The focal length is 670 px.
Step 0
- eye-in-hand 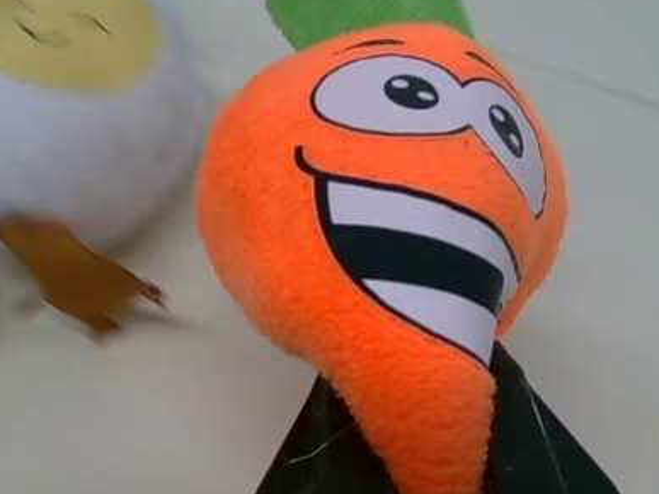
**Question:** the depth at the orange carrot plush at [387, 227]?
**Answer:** 7.5 centimeters

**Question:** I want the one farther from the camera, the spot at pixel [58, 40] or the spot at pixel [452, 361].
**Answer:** the spot at pixel [58, 40]

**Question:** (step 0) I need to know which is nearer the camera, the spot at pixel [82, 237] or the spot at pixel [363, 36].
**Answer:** the spot at pixel [363, 36]

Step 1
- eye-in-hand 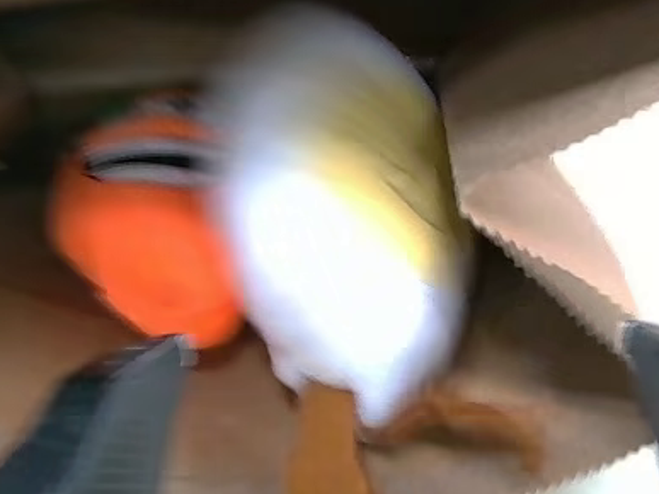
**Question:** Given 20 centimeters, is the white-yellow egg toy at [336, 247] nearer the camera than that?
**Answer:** yes

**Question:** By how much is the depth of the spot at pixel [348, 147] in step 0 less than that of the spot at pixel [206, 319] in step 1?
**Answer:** 7.6 centimeters

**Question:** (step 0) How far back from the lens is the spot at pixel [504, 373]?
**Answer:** 7.7 centimeters

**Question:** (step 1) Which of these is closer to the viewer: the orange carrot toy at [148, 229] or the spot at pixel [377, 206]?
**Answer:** the spot at pixel [377, 206]

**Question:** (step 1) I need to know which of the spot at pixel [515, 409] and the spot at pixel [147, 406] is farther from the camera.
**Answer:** the spot at pixel [515, 409]

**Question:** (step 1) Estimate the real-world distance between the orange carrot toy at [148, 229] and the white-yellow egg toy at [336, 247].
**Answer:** 5.3 centimeters

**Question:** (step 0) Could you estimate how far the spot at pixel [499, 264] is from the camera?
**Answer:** 8.2 centimeters

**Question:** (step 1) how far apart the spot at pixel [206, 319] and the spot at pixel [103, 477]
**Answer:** 9.4 centimeters

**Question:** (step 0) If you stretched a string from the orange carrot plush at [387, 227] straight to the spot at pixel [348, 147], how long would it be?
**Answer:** 1.5 centimeters

